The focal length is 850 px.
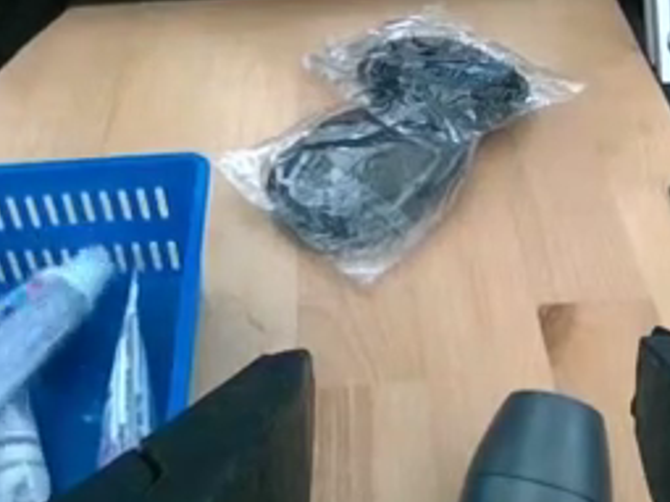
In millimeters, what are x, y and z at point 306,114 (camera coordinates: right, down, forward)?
(-14, -68, 423)

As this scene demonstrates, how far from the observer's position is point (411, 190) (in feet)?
1.21

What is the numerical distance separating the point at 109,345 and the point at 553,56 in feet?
0.88

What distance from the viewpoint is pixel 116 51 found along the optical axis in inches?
18.63

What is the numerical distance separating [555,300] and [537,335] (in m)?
0.02

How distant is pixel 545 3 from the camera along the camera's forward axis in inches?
18.84

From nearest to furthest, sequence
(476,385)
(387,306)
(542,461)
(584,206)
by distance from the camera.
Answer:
(542,461) → (476,385) → (387,306) → (584,206)

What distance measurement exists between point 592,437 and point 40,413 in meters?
0.19

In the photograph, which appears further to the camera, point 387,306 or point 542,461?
point 387,306

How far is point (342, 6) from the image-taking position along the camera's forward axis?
1.604 feet

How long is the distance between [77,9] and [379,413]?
0.33 m

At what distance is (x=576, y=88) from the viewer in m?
0.41

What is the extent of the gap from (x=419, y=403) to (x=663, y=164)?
0.17 metres

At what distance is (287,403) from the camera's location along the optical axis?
8.8cm

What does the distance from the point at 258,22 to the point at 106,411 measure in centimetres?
26.4

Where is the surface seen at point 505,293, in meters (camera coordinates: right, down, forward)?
(0.068, 0.017, 0.336)

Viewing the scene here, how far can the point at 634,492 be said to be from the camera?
27.5cm

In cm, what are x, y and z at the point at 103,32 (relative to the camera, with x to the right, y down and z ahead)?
(-13.0, -12.4, 48.7)

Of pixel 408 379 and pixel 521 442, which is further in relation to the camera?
pixel 408 379

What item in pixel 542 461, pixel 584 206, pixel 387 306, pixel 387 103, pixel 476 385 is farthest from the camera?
pixel 387 103

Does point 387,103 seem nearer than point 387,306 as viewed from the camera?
No

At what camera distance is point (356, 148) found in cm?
38.7

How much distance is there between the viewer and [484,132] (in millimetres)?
391
